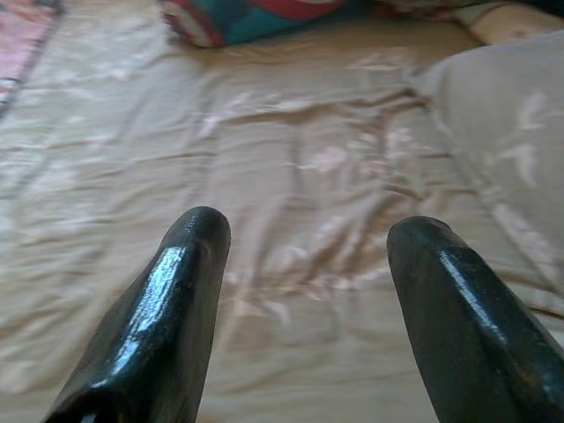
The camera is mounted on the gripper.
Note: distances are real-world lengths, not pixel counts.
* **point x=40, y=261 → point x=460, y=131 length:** 596 mm
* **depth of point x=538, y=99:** 438 mm
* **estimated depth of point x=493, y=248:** 419 mm
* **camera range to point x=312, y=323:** 379 mm
